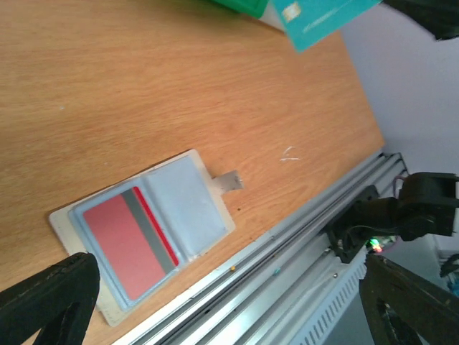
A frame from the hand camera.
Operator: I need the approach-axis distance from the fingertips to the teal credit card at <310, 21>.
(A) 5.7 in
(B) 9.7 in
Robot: A
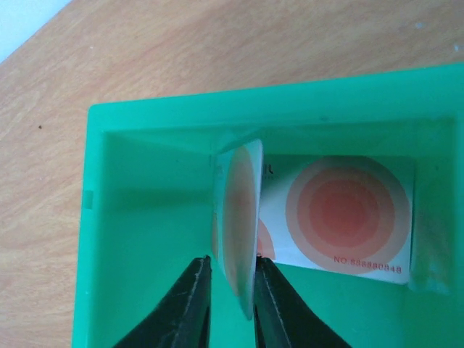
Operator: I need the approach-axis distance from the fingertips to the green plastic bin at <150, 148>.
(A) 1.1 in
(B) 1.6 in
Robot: B
